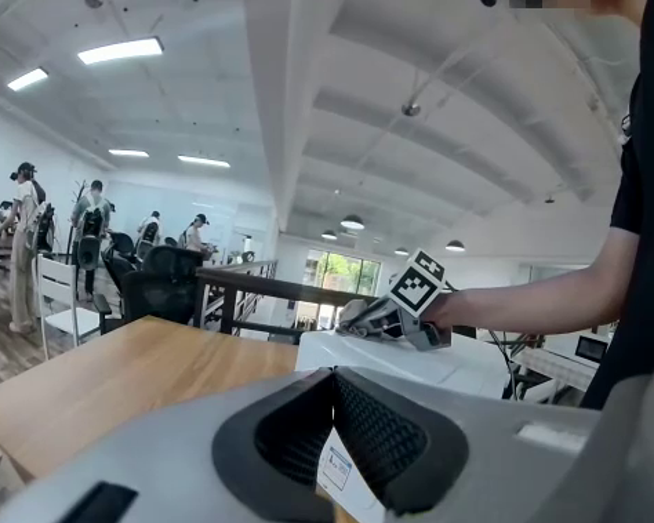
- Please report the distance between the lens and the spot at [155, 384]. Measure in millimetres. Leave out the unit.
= 406
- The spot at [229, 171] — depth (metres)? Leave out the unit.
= 4.810
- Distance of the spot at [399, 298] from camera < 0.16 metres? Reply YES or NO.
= NO
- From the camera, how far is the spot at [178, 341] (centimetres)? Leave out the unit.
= 66.8
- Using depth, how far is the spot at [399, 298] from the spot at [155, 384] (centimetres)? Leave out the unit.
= 62.0
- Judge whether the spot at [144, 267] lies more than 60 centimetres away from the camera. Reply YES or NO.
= YES
